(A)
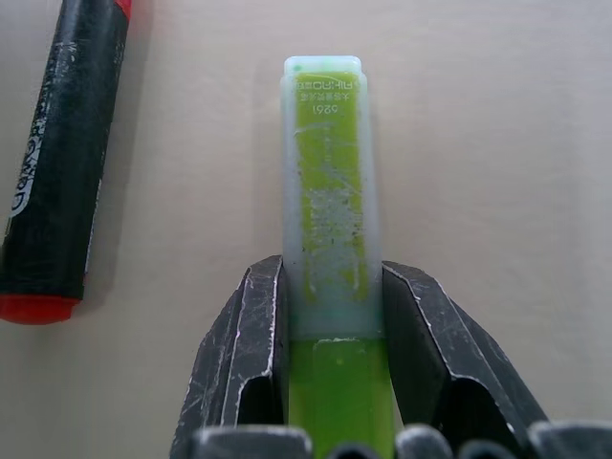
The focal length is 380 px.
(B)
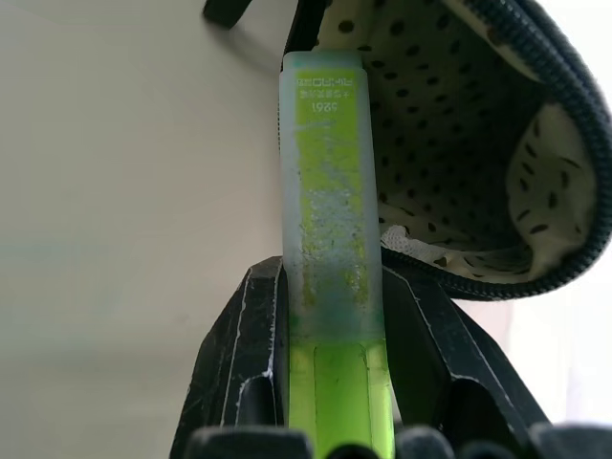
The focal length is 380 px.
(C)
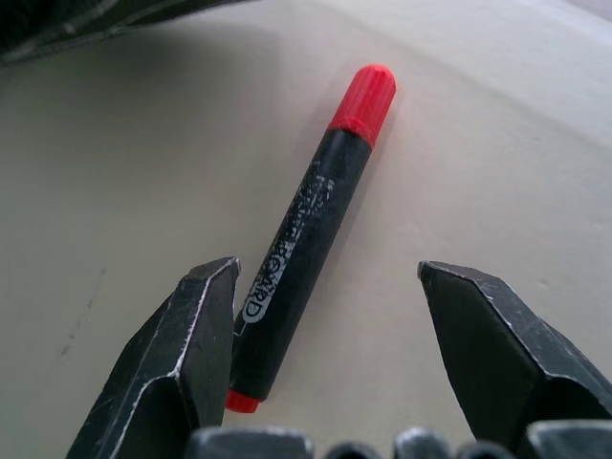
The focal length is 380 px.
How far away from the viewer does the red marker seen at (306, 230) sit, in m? 0.127 m
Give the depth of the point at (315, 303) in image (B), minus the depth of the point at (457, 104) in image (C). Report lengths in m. -0.067 m
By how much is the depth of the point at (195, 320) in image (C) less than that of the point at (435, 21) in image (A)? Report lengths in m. 0.057 m
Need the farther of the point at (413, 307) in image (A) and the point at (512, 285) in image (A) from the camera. The point at (512, 285) in image (A)
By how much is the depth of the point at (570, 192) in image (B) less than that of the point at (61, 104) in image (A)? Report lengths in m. 0.029 m
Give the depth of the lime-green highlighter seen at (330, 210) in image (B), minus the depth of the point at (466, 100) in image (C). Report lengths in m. -0.064 m
